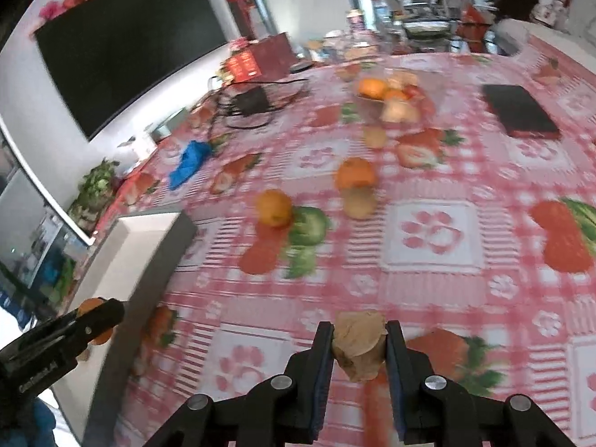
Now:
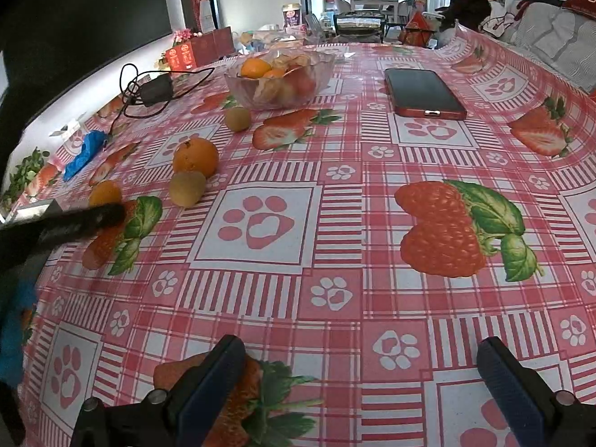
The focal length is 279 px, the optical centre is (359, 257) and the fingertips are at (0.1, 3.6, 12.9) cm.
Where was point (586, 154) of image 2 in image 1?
out of view
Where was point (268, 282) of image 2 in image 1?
[457, 279]
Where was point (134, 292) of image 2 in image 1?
[325, 293]
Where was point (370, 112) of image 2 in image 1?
[486, 133]
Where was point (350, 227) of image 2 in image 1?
[504, 238]
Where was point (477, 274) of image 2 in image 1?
[588, 271]
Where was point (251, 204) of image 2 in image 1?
[422, 217]
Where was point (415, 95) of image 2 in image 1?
[518, 116]
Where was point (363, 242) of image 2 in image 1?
[515, 249]
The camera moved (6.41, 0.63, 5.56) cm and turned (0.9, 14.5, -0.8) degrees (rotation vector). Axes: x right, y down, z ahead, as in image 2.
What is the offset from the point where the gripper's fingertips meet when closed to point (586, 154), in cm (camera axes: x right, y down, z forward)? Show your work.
Same point in image 1: out of view, so can't triangulate
Depth by eye ≈ 17.4 cm
Right of the camera ≈ 20.3 cm
Down from the camera ≈ -9.2 cm
Offset = (right, down, depth) − fingertips = (20.3, -9.2, 17.4) − (0.1, 3.6, 12.9) = (20.2, -12.8, 4.5) cm
Between the fingers? no
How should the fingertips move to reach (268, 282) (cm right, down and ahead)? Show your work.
Same point in image 1: (457, 279)
Lens distortion: too large to triangulate
Depth by eye ≈ 13.4 cm
Right of the camera ≈ -4.6 cm
Down from the camera ≈ 1.2 cm
Offset = (right, down, depth) − fingertips = (-4.6, 1.2, 13.4) − (0.1, 3.6, 12.9) = (-4.7, -2.4, 0.5) cm
Between the fingers? no
